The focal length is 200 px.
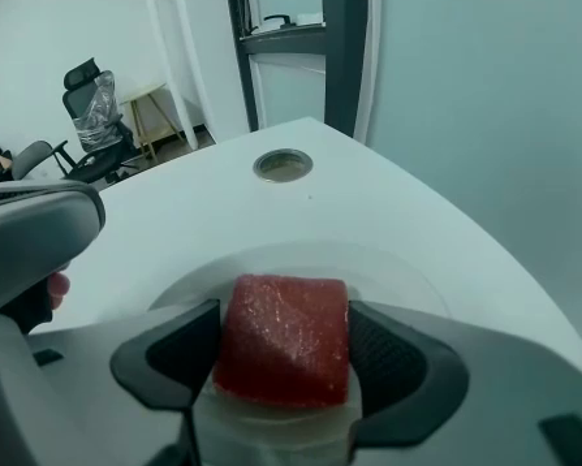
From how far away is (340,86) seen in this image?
1.583 ft

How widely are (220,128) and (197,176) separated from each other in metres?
1.332

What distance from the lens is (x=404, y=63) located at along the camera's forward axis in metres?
0.364

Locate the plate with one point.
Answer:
(412, 268)

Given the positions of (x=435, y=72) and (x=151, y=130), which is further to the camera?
(x=151, y=130)

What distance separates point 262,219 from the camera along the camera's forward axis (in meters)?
0.169

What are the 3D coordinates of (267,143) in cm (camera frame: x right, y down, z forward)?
(-3.2, -12.2, 25.2)

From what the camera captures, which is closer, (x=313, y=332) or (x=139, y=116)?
(x=313, y=332)

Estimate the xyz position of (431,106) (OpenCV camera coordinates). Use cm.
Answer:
(36.0, -30.5, 37.7)

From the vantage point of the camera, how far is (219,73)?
984mm

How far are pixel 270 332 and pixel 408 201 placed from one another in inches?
6.43

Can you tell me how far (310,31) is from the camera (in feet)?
1.568

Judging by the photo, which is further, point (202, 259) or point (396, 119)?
point (396, 119)

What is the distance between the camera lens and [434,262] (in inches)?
5.26

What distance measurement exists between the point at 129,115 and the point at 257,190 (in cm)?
224.2

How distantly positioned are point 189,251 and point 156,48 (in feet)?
7.856

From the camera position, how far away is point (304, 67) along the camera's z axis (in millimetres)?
688

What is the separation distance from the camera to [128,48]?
1.029 metres
